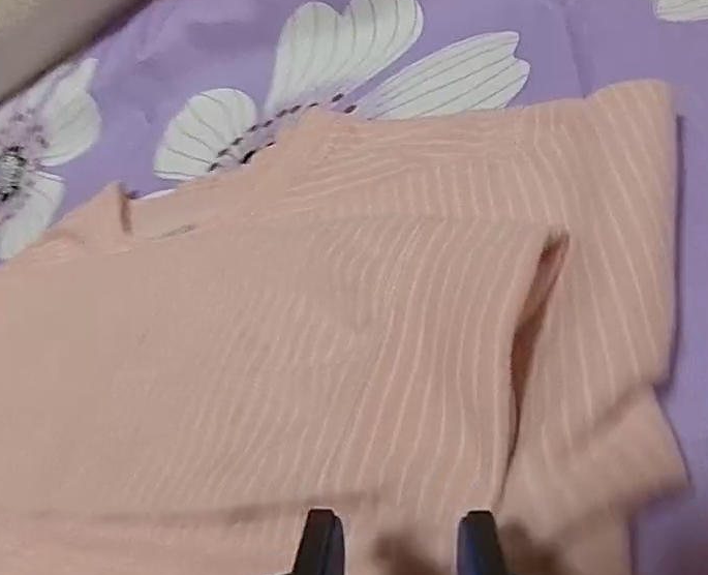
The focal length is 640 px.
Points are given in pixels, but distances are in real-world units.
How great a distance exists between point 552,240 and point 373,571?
0.09 m

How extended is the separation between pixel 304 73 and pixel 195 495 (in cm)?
23.9

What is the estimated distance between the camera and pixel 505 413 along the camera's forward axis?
0.14m

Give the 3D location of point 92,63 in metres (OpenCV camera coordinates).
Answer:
(-0.187, -0.164, 0.409)

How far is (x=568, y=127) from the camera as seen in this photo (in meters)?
0.20

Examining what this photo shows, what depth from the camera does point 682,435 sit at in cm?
12.9

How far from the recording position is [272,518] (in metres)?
0.16

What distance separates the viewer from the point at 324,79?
1.051ft

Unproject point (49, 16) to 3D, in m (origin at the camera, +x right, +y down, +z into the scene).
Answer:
(-0.220, -0.201, 0.392)

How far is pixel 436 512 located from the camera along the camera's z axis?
5.24 inches

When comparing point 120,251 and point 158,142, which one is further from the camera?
point 158,142

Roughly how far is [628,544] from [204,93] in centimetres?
34.1

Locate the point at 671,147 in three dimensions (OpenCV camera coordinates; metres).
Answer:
(0.091, -0.043, 0.166)

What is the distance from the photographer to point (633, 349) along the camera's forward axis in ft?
0.42

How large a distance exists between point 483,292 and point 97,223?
0.23 metres

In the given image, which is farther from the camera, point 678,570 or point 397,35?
point 397,35

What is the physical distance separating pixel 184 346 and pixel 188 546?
7.8cm

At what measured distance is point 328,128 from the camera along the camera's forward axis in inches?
10.78

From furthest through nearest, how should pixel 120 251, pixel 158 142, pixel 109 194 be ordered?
pixel 158 142, pixel 109 194, pixel 120 251

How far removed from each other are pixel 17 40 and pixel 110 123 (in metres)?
0.12

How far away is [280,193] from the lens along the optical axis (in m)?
0.26

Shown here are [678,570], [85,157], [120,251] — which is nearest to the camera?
[678,570]

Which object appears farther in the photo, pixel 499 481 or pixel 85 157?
pixel 85 157
